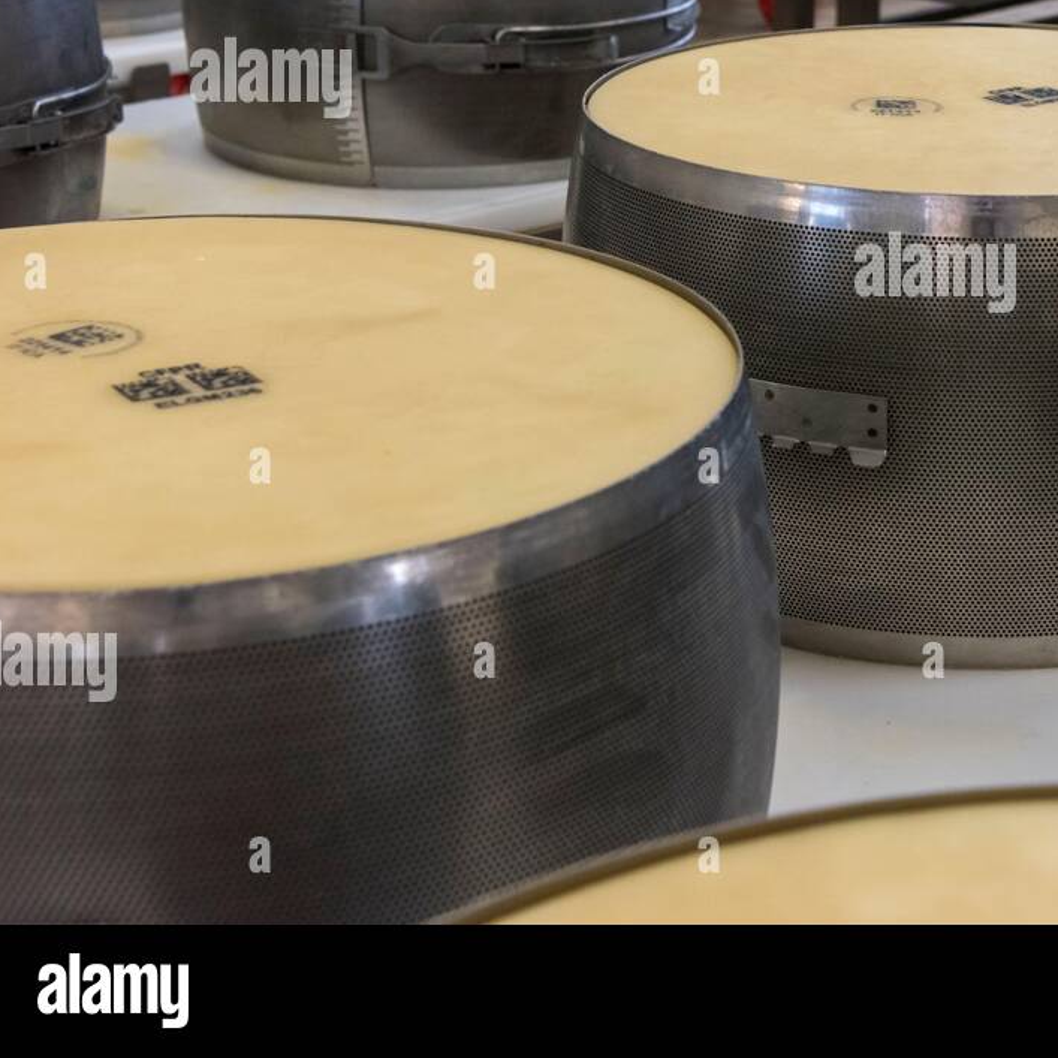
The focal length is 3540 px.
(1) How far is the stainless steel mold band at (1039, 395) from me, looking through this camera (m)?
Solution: The estimated depth of the stainless steel mold band at (1039, 395) from the camera is 1.678 m.
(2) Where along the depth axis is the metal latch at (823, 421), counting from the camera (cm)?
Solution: From the viewpoint of this photo, the metal latch at (823, 421) is 169.4 cm away.
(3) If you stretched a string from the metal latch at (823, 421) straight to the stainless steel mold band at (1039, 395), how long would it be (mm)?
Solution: Measured point to point, the metal latch at (823, 421) and the stainless steel mold band at (1039, 395) are 105 mm apart.
